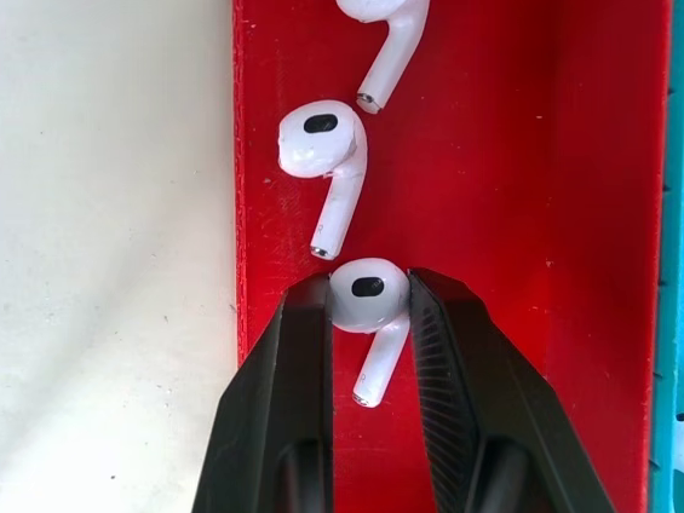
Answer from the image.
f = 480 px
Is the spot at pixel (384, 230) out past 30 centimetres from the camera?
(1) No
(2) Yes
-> (1) No
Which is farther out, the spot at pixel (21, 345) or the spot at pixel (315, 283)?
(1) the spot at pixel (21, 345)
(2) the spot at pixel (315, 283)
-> (1) the spot at pixel (21, 345)
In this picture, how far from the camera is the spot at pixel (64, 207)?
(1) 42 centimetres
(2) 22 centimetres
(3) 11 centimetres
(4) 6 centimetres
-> (3) 11 centimetres
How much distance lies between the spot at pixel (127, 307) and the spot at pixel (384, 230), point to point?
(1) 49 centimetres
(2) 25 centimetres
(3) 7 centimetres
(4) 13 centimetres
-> (3) 7 centimetres
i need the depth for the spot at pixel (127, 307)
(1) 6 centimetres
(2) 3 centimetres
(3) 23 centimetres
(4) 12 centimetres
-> (4) 12 centimetres
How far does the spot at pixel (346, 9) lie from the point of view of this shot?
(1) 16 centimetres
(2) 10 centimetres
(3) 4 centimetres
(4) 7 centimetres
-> (2) 10 centimetres
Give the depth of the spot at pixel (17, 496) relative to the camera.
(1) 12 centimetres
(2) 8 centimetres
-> (1) 12 centimetres
